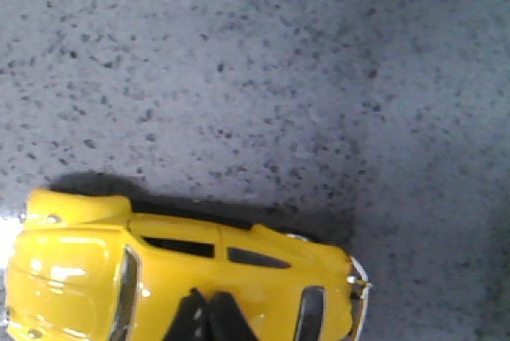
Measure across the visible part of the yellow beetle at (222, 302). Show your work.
Actual span ≈ 10.2 cm
Edge pixels: (9, 259), (360, 330)
Apparent span = sqrt((360 - 9)^2 + (330 - 259)^2) = 358 px
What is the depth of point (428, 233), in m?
0.170
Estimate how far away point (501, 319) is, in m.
0.175
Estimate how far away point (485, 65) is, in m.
0.165
